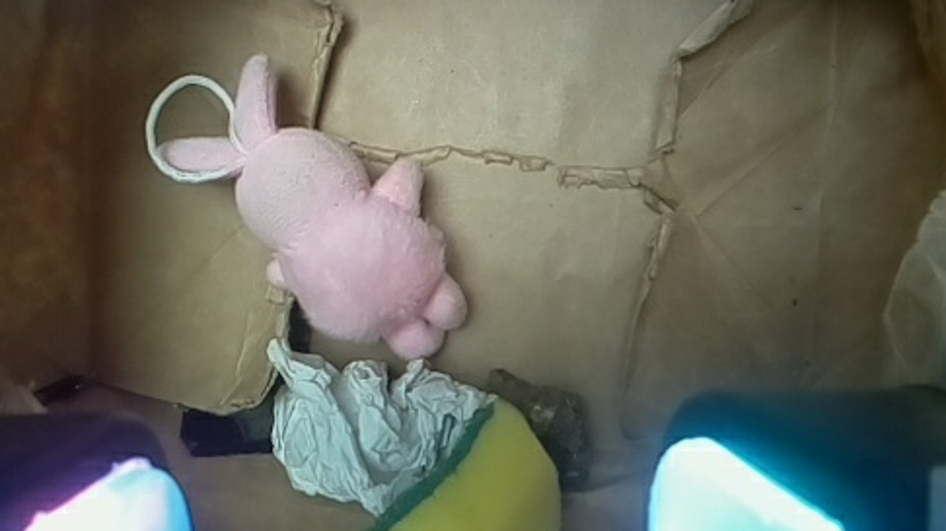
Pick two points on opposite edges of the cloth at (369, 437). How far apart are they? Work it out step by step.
Actual span ≈ 4.2 cm
Edges: (360, 504), (380, 362)
Span in pixels = sqrt((380 - 360)^2 + (504 - 362)^2) = 143 px
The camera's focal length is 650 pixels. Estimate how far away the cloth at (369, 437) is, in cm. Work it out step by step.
Depth = focal length * actual span / span in pixels = 650 * 4.2 / 143 = 19.1 cm
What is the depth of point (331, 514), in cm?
19.6
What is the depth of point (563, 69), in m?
0.193
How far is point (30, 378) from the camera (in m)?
0.218
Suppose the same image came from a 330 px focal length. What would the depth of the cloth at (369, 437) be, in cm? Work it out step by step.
Depth = focal length * actual span / span in pixels = 330 * 4.2 / 143 = 9.7 cm
